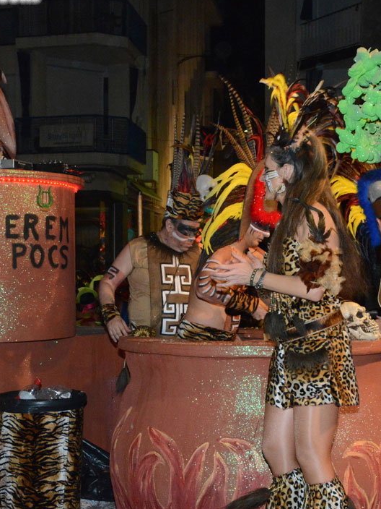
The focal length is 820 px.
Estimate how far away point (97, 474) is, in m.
5.04
